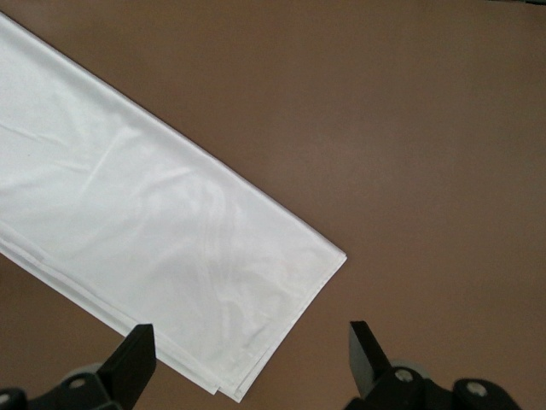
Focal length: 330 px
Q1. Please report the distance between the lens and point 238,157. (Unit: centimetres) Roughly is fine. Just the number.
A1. 58

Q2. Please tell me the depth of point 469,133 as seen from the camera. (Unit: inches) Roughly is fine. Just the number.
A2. 23

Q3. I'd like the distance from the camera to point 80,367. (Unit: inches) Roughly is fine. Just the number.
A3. 23

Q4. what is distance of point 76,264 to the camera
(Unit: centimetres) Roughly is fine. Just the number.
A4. 59

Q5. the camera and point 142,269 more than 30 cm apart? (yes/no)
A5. yes

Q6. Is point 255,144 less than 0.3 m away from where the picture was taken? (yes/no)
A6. no

